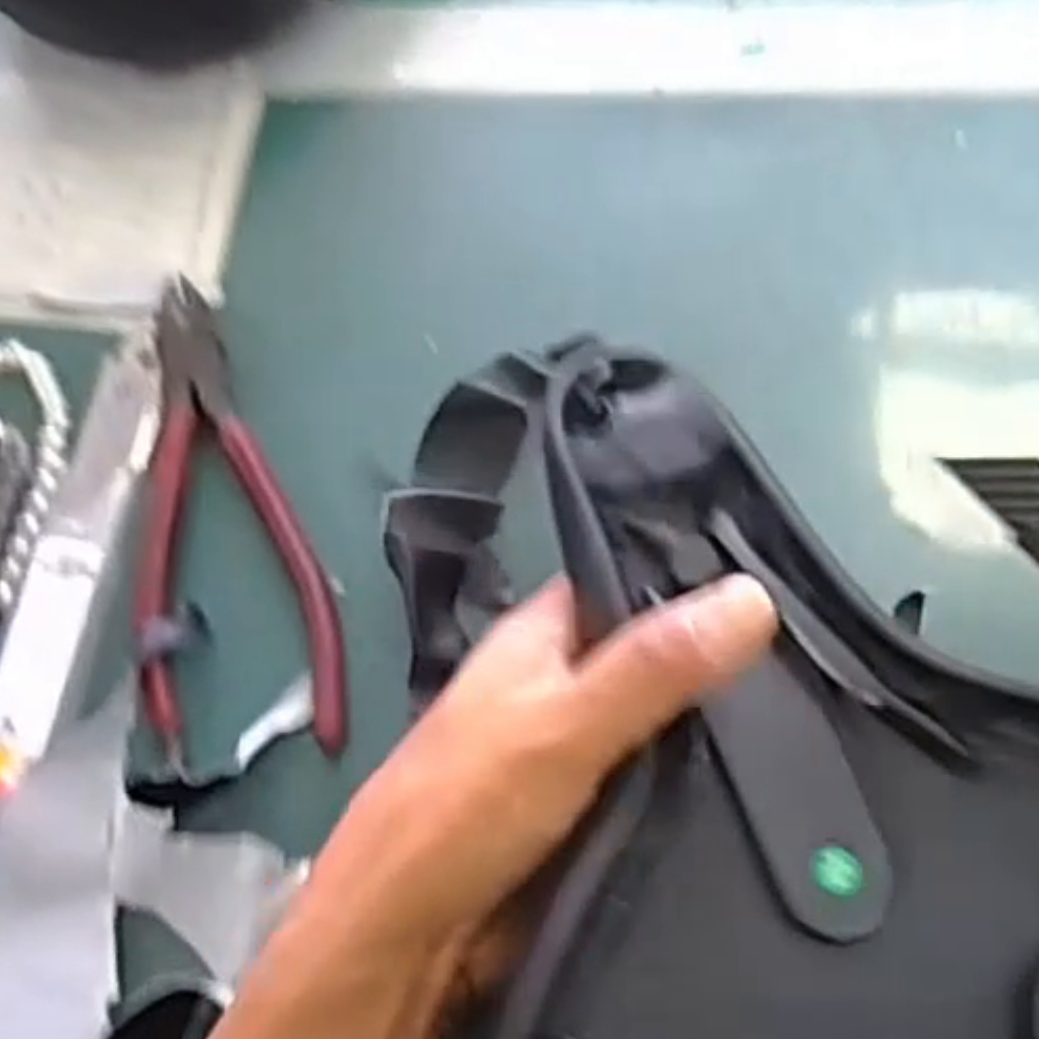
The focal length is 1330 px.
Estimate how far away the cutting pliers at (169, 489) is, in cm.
39.1
